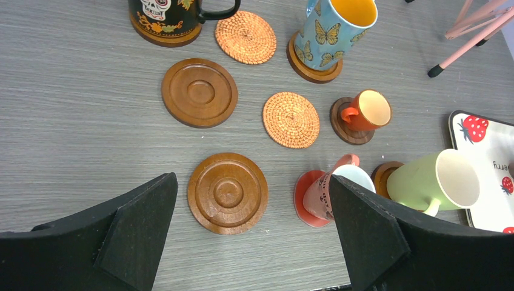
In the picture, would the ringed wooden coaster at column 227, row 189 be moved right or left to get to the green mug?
right

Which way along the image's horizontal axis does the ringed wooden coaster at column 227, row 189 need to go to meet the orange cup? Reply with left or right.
right

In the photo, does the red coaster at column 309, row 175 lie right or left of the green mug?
left

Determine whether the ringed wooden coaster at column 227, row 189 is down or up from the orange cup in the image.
down

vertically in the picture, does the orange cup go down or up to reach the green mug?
down

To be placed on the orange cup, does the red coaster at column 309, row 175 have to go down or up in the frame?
up

